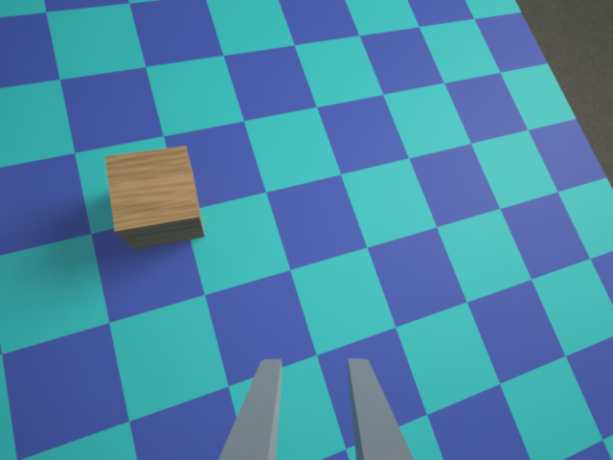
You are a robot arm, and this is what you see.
range to the block located at (153,197) ... 0.19 metres
range to point (203,3) ... 0.27 metres
greater camera distance (point (383,319), point (322,5)) ... point (322,5)
3D distance between the block located at (153,197) and point (577,29) ... 1.95 metres
nearer to lens (point (335,254) / point (606,100)) ... point (335,254)
point (345,54) distance from lens ... 0.27 metres
